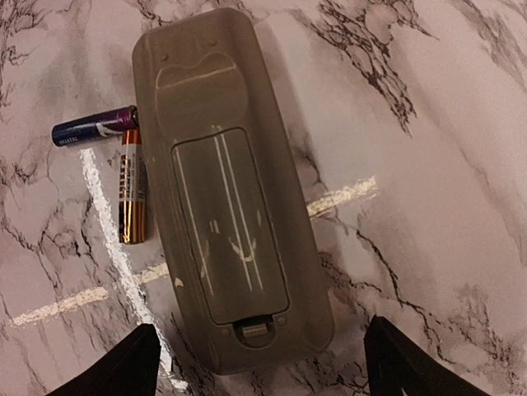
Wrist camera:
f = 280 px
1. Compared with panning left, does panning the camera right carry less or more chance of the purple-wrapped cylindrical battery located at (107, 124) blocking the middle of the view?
less
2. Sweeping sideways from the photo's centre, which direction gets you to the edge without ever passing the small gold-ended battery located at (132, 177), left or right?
right
